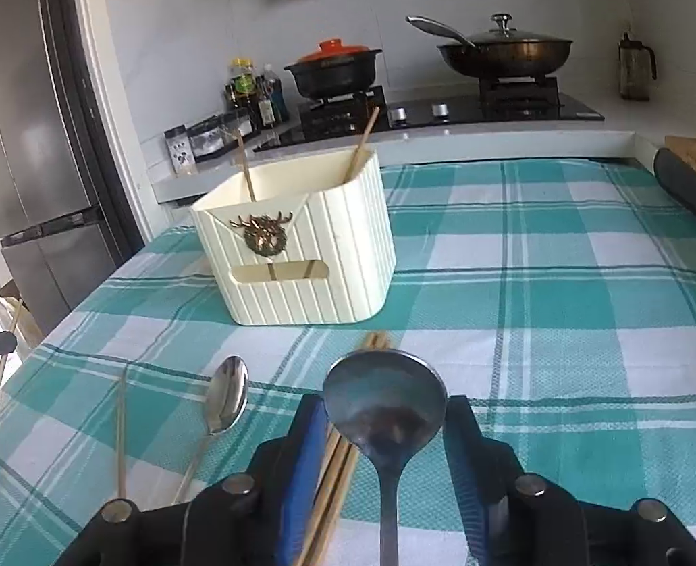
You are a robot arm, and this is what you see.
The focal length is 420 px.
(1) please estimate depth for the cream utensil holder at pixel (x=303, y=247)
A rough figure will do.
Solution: The distance from the camera to the cream utensil holder at pixel (x=303, y=247) is 33 cm.
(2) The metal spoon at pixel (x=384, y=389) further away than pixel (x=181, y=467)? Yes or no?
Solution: no
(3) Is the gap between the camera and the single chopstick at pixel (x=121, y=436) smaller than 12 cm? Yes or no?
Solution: no
